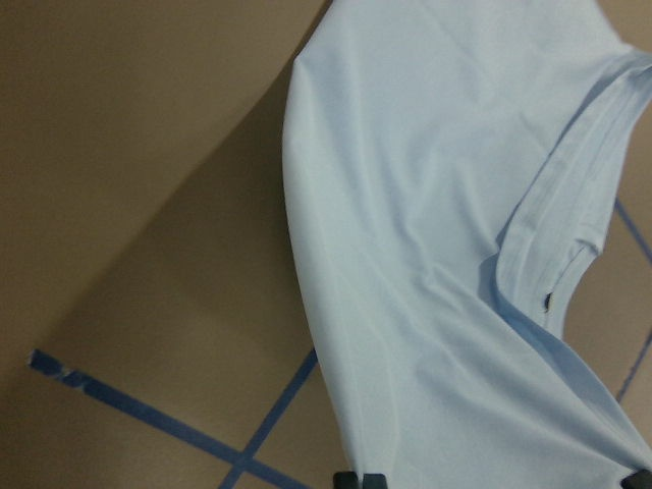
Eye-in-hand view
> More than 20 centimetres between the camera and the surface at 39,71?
Yes
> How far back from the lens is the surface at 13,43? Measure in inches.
About 9.7 inches from the camera.
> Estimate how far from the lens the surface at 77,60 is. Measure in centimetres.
About 26.1 centimetres.
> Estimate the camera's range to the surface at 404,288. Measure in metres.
I'd say 0.380 metres.
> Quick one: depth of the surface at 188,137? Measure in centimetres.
Roughly 29.4 centimetres from the viewpoint.
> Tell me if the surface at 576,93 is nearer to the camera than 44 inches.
Yes
